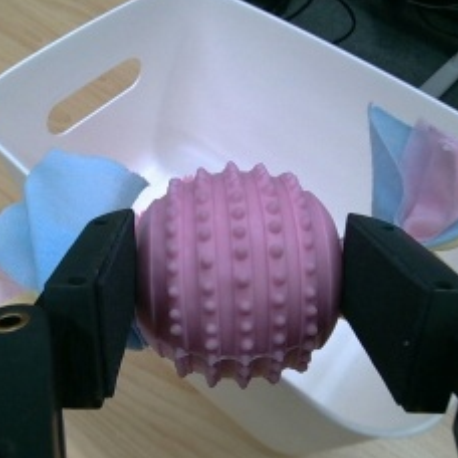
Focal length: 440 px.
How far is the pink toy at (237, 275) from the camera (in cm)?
9.9
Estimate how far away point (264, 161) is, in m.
0.356
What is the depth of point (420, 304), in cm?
7.2
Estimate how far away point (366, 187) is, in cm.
30.2
